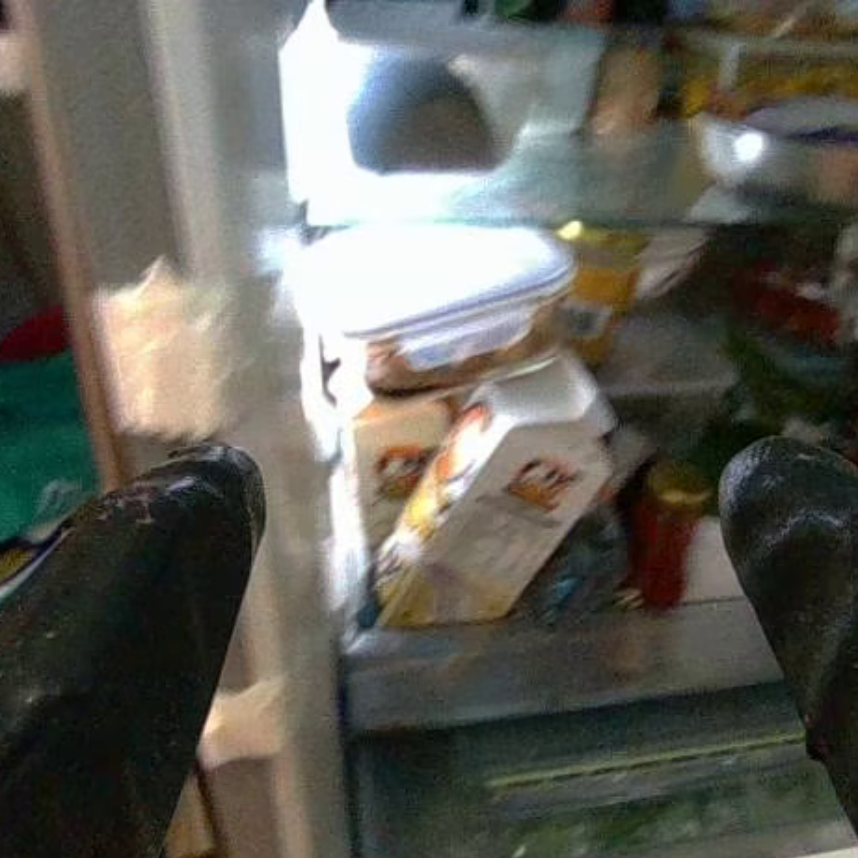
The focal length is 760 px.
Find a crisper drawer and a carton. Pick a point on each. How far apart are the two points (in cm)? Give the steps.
Crisper drawer: pixel (669, 790), depth ≈ 51.2 cm
Carton: pixel (520, 466), depth ≈ 41.3 cm
Gap in the image plane ≈ 24.8 cm
Depth gap = 51.2 − 41.3 = 9.9 cm
Distance = √(gap in the image plane² + depth gap²) = √(24.8² + 9.9²) = 26.7 cm
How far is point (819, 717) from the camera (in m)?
0.08
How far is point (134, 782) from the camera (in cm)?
6.6
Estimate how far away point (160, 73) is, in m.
0.16
